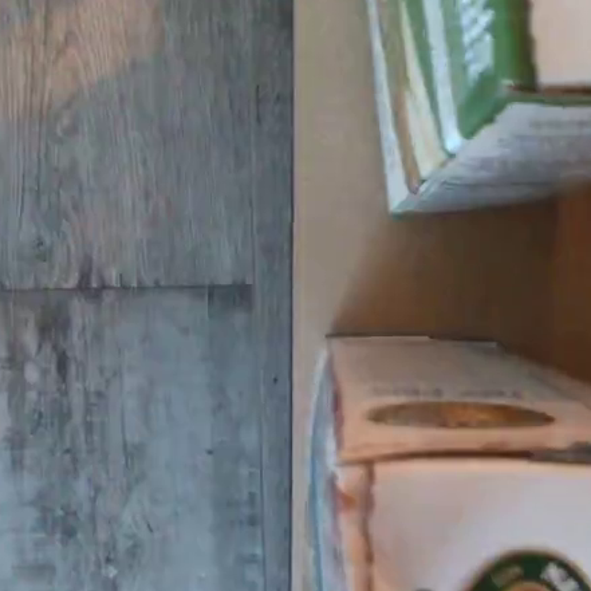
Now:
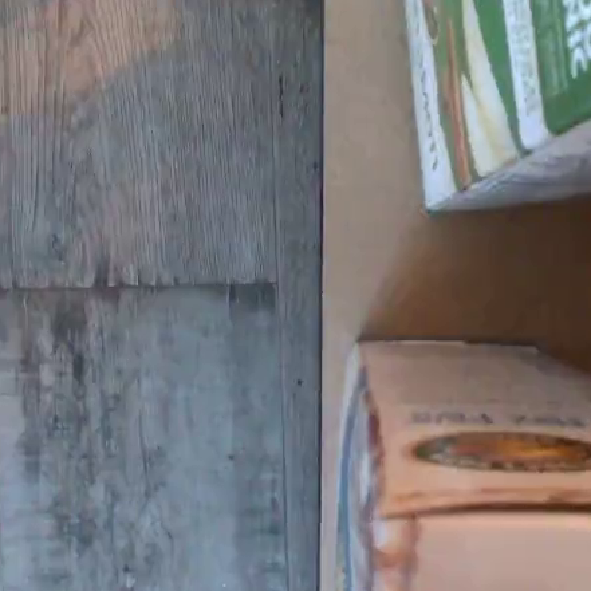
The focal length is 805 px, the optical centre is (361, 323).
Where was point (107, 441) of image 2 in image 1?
[90, 436]
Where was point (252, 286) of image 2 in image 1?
[230, 287]
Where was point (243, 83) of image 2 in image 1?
[221, 92]
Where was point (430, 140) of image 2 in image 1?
[388, 145]
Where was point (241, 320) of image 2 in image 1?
[220, 320]
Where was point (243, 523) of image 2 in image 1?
[221, 515]
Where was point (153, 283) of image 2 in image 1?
[134, 284]
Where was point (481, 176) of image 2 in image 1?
[423, 178]
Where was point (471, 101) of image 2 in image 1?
[411, 109]
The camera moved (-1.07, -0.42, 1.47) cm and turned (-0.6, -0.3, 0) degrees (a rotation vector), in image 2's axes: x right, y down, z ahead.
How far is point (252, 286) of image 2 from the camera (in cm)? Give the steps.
Same point in image 1: (230, 287)
Lens distortion: small
Corrected for the turn = (230, 287) rotated by (0.6, 0.3, 0) degrees = (234, 279)
Disparity in x = 234 - 252 = -18 px
Pixels from centre = 234 - 361 = -127 px
Depth = (focal length * move right - pixels from centre * move ahead) / disparity = (805 * (-1.07) - (-127) * 1.47) / (-18) = (-861.35 - (-186.69)) / (-18) = -674.66 / (-18) = 37.5 cm
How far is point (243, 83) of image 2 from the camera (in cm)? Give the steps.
Same point in image 1: (221, 92)
Lens distortion: small
Corrected for the turn = (221, 92) rotated by (0.6, 0.3, 0) degrees = (225, 83)
Disparity in x = 225 - 243 = -18 px
Pixels from centre = 225 - 361 = -136 px
Depth = (focal length * move right - pixels from centre * move ahead) / disparity = (805 * (-1.07) - (-136) * 1.47) / (-18) = (-861.35 - (-199.92)) / (-18) = -661.43 / (-18) = 36.7 cm
